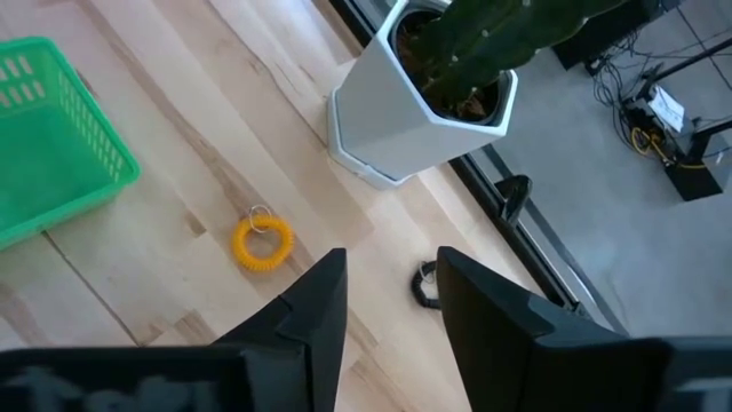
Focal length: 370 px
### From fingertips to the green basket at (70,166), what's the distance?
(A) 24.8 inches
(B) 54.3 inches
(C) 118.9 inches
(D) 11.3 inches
(D) 11.3 inches

